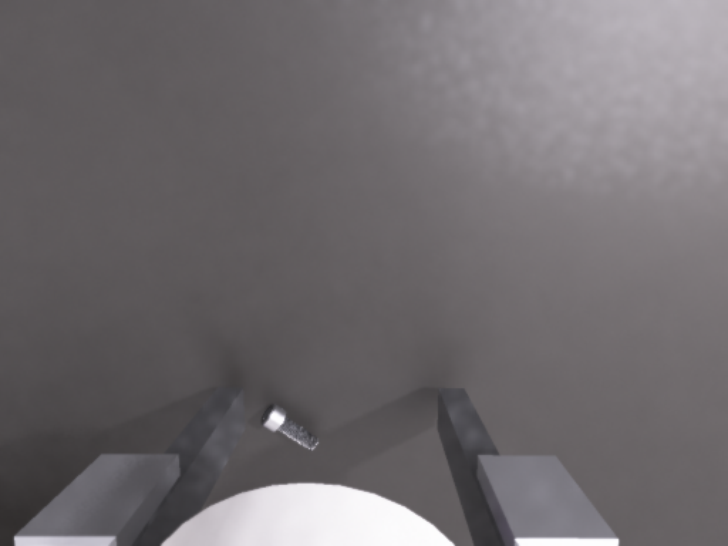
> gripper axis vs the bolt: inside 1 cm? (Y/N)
N.
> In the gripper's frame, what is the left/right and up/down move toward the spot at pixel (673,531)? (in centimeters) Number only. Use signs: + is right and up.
+16.2, -8.0
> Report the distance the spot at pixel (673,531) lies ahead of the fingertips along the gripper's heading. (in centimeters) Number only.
3.2
